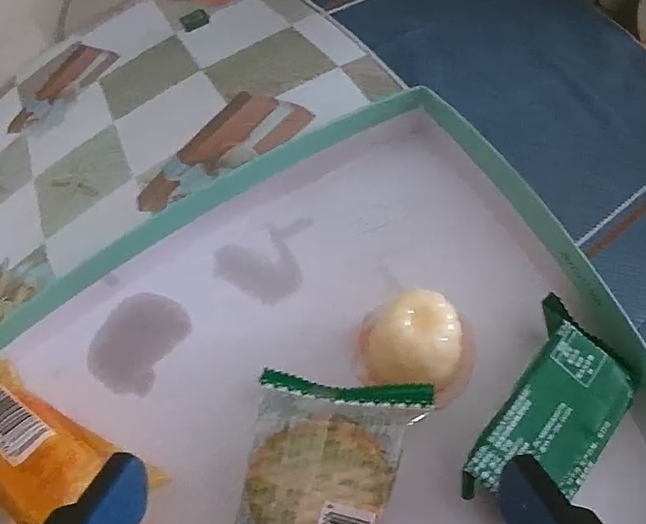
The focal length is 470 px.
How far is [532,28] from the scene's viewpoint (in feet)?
0.876

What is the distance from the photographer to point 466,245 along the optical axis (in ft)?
0.661

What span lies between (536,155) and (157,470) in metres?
0.234

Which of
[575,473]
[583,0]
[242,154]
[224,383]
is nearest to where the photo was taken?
[575,473]

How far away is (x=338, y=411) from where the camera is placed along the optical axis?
15.8 cm

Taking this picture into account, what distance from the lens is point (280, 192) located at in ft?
0.727

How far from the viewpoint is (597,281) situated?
0.158m

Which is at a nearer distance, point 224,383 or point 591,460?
point 591,460

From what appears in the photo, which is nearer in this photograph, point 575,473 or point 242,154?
point 575,473

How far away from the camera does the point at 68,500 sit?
0.465ft

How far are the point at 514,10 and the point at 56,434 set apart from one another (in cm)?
36.5

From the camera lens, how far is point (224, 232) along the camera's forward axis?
0.726 feet

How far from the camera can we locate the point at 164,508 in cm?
16.8

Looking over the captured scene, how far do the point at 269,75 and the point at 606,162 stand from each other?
0.645ft

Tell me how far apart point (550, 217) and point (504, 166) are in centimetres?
3.0

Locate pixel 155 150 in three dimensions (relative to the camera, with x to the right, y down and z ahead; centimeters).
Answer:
(-9.5, -6.6, 25.5)

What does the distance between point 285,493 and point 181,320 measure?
3.70 inches

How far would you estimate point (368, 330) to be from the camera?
0.625 feet

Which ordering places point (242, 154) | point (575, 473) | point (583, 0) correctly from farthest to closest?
point (583, 0) → point (242, 154) → point (575, 473)

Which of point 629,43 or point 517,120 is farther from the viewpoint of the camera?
point 629,43

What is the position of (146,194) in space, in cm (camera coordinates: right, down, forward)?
(-9.5, -3.8, 24.1)

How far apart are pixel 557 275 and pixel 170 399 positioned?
0.568 ft

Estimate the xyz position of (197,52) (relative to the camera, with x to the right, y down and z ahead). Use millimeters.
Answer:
(-84, -146, 292)
